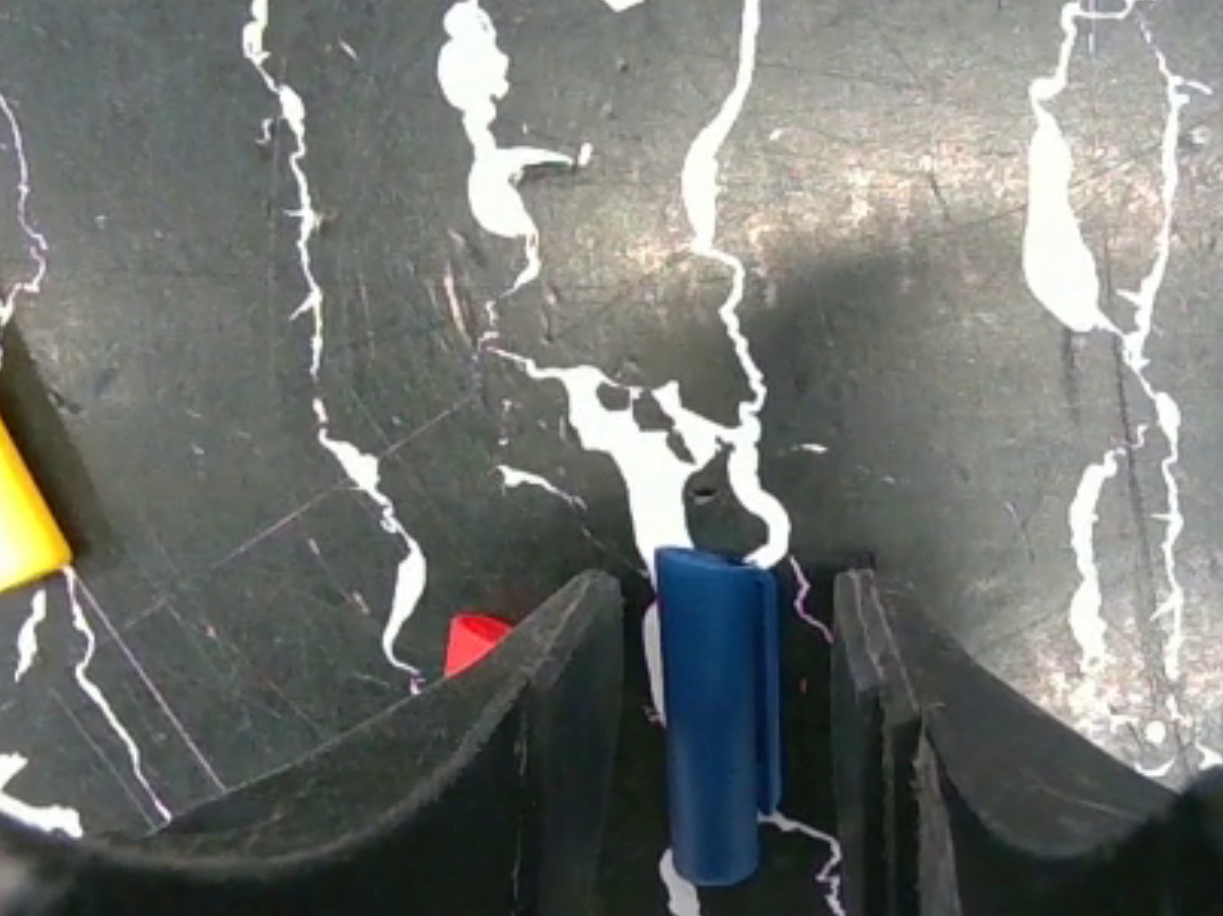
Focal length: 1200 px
Before the grasp: does the blue cap fit within a 3 cm grip aperture? True or false?
Answer: true
Tell me the actual length of the blue cap. Use cm. No need to be exact.
Answer: 4
